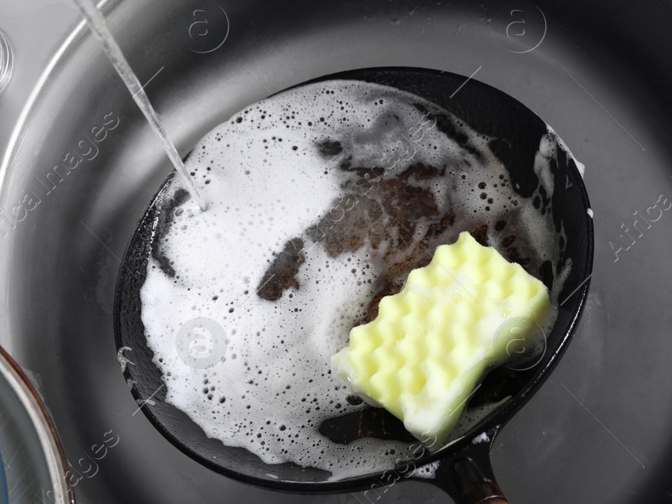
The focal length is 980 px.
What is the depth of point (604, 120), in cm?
63.5
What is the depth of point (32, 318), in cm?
55.5
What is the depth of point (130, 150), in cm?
64.2
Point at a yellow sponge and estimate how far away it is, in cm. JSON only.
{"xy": [443, 335], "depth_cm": 51.6}
